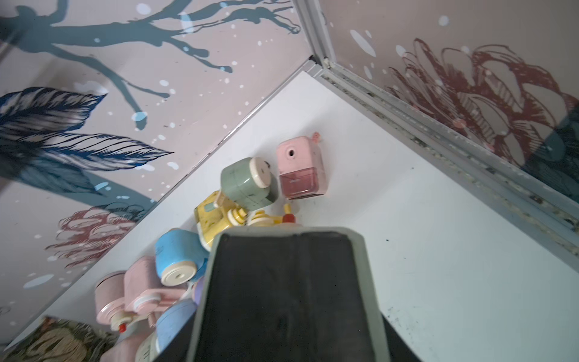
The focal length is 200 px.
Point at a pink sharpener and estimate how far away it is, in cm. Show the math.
Location: (302, 174)
Endpoints: (296, 138), (306, 197)
Apparent size = sqrt((306 - 296)**2 + (197 - 138)**2) = 60 px
Physical size ~ 7.9 cm
Depth = focal length * physical size / apparent size = 200 * 7.9 / 60 = 26.3 cm
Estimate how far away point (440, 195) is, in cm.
25.4
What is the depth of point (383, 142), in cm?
31.7
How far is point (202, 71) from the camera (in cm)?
44.9
